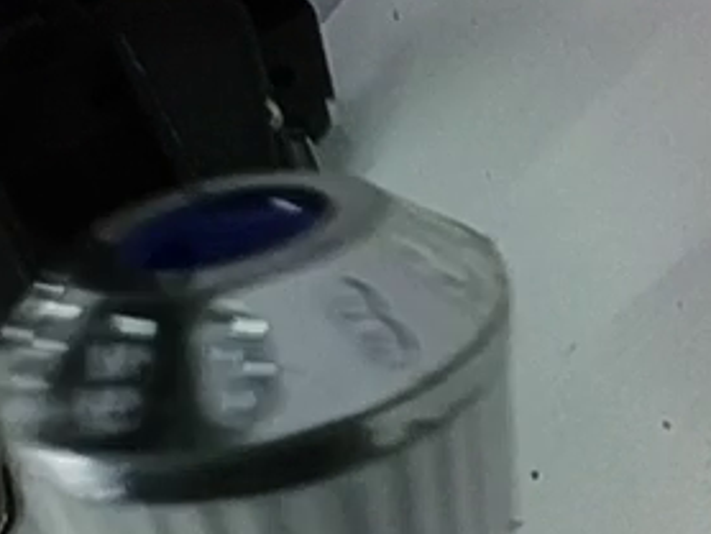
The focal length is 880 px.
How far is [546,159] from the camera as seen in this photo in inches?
16.35

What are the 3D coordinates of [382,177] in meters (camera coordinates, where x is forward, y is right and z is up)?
(0.519, 0.016, 0.053)

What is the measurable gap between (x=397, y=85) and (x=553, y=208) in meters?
0.182

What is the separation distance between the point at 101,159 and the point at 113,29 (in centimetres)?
2.3

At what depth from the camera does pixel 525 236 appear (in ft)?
1.329

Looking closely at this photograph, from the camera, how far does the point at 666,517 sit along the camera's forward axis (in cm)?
29.4

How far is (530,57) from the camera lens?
45.2cm

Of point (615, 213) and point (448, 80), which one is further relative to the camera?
point (448, 80)

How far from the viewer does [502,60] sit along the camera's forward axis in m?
0.470

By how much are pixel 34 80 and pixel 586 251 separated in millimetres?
278

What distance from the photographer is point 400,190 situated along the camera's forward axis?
50.0 centimetres

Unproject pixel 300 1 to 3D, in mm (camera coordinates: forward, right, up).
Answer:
(174, -11, 54)

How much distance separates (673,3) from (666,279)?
0.462ft

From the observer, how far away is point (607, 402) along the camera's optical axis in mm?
335

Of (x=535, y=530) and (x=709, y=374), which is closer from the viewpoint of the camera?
(x=709, y=374)

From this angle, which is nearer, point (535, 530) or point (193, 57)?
point (193, 57)

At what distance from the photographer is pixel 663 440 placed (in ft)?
1.008

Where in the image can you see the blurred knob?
(267,473)
